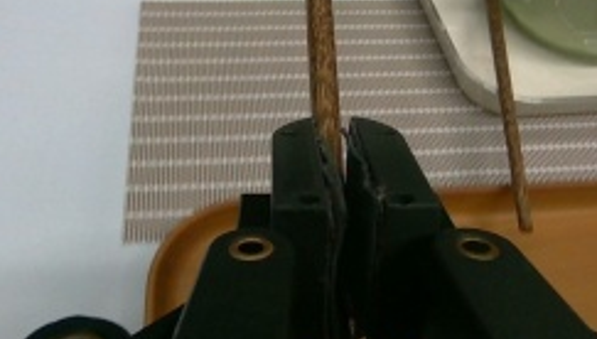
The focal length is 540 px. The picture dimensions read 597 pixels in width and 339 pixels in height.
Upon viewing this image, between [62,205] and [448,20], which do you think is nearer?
[62,205]

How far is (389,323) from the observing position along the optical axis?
0.272 ft

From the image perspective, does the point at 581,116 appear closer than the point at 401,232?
No

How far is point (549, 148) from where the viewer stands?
250mm

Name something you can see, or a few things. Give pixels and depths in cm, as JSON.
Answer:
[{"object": "chopstick", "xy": [318, 11], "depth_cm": 12.9}]

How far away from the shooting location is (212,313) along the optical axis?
61 mm

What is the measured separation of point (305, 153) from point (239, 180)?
133 millimetres

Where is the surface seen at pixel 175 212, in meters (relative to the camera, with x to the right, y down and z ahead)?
(-0.049, 0.017, 0.212)

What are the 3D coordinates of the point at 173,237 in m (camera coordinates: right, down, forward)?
(-0.044, 0.024, 0.189)

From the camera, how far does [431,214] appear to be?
78mm

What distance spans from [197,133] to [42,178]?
2.61 inches

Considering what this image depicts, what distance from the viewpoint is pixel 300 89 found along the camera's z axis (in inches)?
10.20

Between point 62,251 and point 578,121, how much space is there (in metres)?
0.240

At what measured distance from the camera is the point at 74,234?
20.2 cm

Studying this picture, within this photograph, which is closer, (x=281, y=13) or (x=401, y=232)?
(x=401, y=232)

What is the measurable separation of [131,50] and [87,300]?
132 mm

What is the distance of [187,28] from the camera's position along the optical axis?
279 millimetres

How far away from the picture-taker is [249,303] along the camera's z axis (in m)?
0.063
